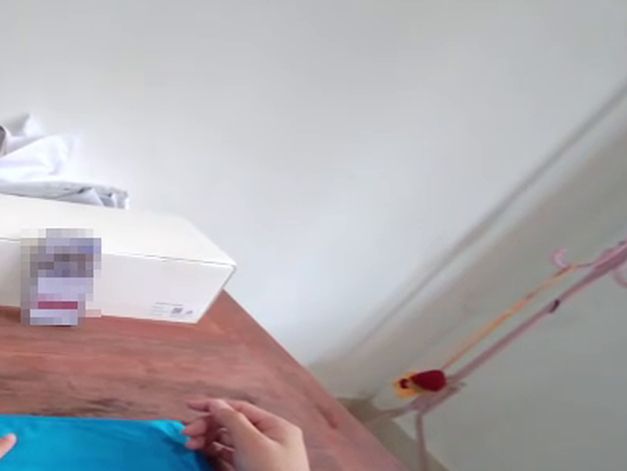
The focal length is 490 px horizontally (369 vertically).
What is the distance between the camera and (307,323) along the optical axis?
5.455 feet

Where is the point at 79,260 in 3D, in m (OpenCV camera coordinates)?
(-0.241, 0.021, 0.570)

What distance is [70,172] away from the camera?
925 mm

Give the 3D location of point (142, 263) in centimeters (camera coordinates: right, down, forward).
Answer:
(-18.2, 3.1, 63.8)

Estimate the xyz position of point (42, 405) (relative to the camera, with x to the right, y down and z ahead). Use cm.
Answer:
(-21.5, 20.1, 40.1)

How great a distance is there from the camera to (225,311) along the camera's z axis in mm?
808

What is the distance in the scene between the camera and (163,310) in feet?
2.22

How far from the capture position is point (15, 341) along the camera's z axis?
488 millimetres

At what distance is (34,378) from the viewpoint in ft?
1.43

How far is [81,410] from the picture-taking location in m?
0.42

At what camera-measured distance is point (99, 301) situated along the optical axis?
585 millimetres

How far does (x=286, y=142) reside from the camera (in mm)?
1373

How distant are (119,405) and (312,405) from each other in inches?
9.63
